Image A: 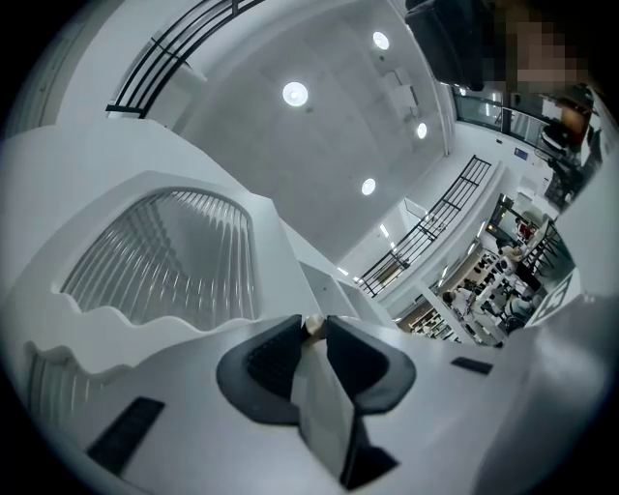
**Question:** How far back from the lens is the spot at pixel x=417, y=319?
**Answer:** Roughly 604 cm

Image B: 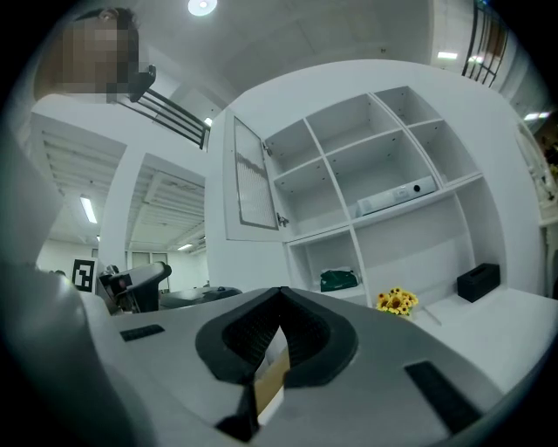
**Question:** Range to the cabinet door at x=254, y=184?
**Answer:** Roughly 50 cm

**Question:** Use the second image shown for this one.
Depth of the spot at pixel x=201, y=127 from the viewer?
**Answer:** Roughly 181 cm

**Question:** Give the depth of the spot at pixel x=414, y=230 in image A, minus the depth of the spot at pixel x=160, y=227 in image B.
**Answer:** 186 cm

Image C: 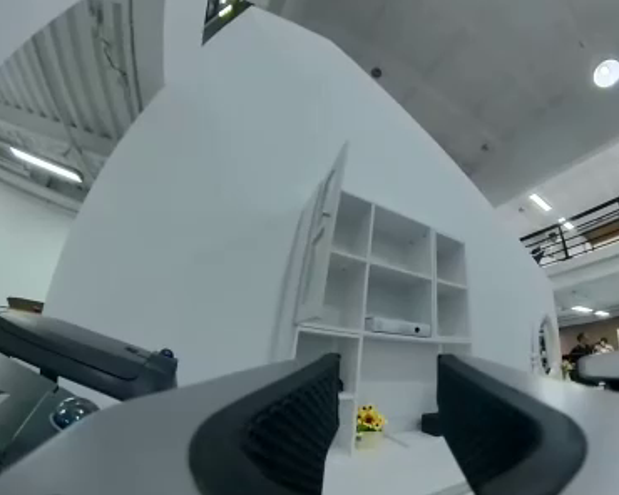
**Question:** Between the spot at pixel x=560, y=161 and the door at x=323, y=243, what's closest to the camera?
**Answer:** The door at x=323, y=243

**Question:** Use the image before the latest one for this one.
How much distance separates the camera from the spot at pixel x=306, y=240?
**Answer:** Roughly 54 cm

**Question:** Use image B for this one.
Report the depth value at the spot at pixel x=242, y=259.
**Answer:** Roughly 99 cm

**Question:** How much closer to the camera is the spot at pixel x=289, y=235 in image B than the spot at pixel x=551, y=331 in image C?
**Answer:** 126 cm

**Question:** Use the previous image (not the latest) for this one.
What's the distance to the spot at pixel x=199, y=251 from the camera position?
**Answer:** Roughly 545 cm

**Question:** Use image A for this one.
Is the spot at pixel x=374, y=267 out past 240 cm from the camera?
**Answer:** Yes

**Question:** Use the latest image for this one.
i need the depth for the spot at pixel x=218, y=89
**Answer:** Roughly 144 cm

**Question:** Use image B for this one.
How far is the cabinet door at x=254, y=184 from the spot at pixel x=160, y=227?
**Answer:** Roughly 400 cm

